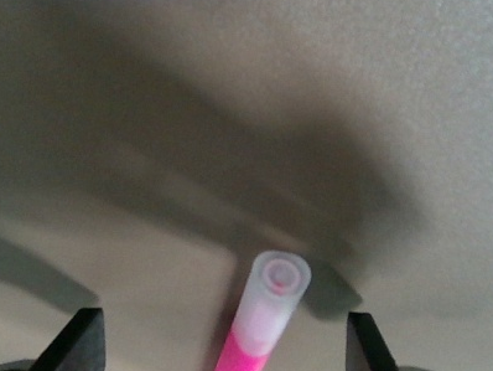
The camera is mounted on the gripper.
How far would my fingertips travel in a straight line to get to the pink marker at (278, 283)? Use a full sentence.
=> From the end effector fingertips to the pink marker at (278, 283) it is 5.4 centimeters.
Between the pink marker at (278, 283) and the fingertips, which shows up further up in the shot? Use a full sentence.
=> In the shot, the pink marker at (278, 283) appears further up.
